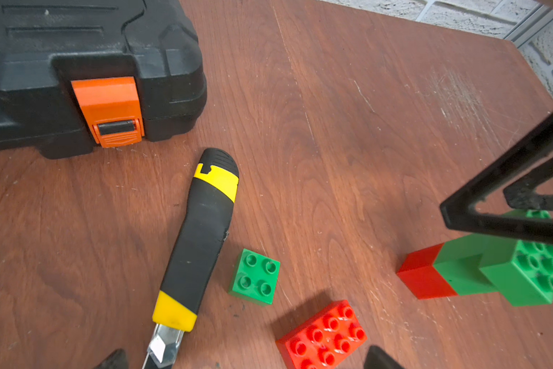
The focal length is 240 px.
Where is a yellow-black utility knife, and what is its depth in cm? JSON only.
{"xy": [202, 234], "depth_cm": 18.4}
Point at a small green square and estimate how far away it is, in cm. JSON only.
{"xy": [255, 279], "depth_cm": 18.1}
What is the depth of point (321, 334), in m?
0.18
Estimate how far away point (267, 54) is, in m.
0.30
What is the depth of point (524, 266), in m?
0.15
